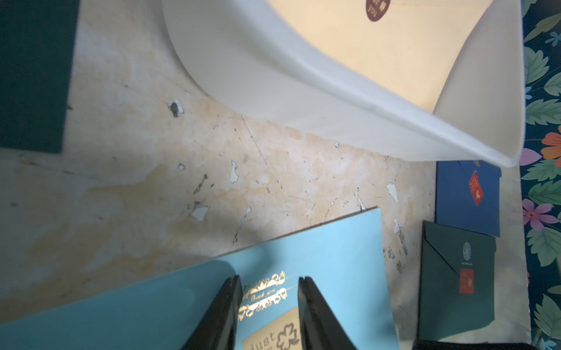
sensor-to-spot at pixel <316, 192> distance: 4.8 inches
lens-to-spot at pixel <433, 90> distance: 7.4 inches
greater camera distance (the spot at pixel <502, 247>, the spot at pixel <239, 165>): The spot at pixel <502, 247>
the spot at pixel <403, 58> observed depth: 6.4 inches
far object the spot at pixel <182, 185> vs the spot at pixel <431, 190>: The spot at pixel <431, 190>
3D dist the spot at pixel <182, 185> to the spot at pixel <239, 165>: 1.1 inches
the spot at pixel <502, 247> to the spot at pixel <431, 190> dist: 7.2 inches
